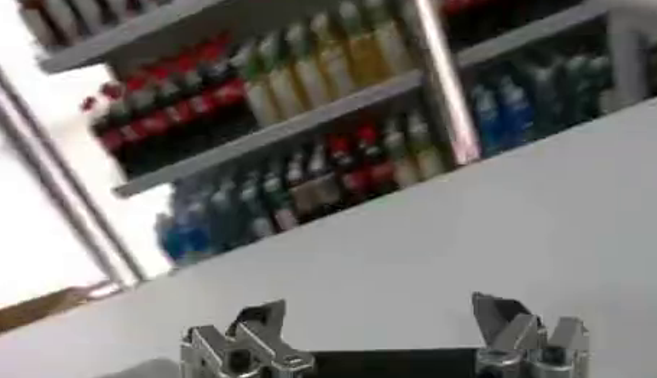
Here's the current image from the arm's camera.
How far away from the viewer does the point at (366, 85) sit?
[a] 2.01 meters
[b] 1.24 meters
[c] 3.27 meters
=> b
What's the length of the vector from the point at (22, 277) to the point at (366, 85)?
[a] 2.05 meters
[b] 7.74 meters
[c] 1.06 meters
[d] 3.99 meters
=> a
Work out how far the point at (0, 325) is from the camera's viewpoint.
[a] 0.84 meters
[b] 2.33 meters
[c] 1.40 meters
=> b
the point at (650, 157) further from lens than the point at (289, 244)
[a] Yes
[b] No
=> b
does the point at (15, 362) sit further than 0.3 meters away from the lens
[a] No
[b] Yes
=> b
